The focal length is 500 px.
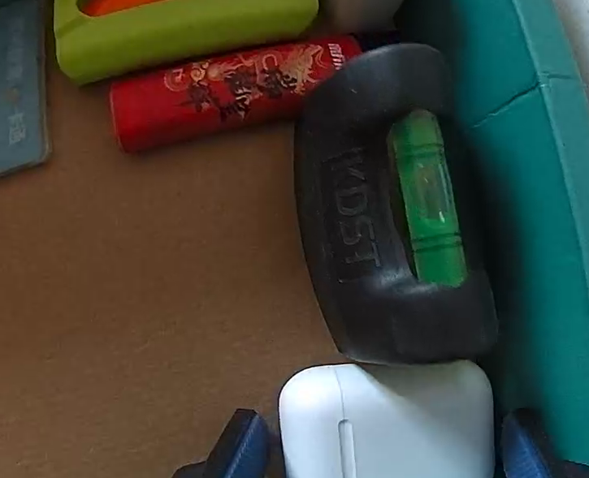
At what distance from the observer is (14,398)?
0.413 feet

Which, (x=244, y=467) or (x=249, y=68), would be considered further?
(x=249, y=68)

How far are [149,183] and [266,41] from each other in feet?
0.169

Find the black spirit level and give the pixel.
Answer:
[388, 208]

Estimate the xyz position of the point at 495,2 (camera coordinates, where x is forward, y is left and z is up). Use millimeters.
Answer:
(104, -45, 58)

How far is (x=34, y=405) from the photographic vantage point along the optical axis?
126 millimetres

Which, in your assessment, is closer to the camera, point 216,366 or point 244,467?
point 244,467

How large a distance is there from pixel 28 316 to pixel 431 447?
0.387ft

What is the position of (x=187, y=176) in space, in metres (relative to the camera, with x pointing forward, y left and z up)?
(0.139, 0.031, 0.018)

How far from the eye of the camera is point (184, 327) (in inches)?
5.24

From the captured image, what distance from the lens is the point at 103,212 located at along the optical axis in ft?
0.446

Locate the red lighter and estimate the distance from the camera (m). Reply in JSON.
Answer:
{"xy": [232, 89], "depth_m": 0.131}

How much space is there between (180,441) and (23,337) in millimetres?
55

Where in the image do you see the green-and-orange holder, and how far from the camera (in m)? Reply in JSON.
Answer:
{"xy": [185, 1], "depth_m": 0.126}

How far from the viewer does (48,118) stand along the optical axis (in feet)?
0.445

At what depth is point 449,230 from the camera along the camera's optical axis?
99 mm

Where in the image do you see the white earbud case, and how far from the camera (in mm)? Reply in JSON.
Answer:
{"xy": [384, 444], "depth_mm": 116}

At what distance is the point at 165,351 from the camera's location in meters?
0.132

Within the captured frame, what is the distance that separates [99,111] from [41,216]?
34mm

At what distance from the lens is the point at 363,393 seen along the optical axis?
0.384 ft

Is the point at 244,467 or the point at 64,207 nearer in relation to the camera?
the point at 244,467
